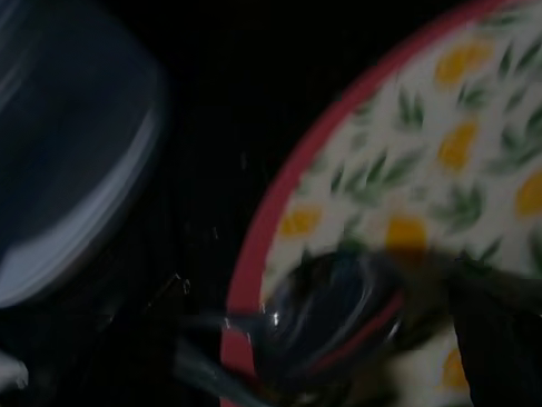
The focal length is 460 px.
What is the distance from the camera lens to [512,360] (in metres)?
0.08

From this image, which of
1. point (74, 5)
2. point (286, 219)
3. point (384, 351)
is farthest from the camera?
point (74, 5)

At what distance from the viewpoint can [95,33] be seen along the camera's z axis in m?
0.28

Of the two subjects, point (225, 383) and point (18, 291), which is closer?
point (225, 383)

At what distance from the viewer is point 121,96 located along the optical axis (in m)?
0.28

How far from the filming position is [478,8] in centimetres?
15.6

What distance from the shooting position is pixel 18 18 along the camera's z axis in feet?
0.76

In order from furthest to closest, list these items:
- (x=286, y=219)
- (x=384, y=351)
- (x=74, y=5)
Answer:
(x=74, y=5)
(x=286, y=219)
(x=384, y=351)

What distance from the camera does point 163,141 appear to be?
285 millimetres

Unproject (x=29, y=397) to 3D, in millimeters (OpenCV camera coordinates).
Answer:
(-123, 99, 227)

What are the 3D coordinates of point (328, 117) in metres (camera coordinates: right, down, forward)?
(0.022, -0.032, 0.172)

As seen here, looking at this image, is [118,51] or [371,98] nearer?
[371,98]

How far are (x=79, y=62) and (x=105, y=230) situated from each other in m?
0.10

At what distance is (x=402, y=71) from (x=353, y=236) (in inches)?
2.51

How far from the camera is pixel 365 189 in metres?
0.15

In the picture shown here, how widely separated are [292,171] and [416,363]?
8.1 centimetres

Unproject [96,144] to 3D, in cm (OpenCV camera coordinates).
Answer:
(-10.4, -3.6, 27.5)

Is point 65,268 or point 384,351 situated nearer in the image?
point 384,351

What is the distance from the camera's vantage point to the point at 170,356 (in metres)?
0.09

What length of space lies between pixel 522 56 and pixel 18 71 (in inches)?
9.15

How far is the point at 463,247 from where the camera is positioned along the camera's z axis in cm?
12.5

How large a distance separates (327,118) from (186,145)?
120mm

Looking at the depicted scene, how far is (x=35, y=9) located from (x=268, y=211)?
0.573ft
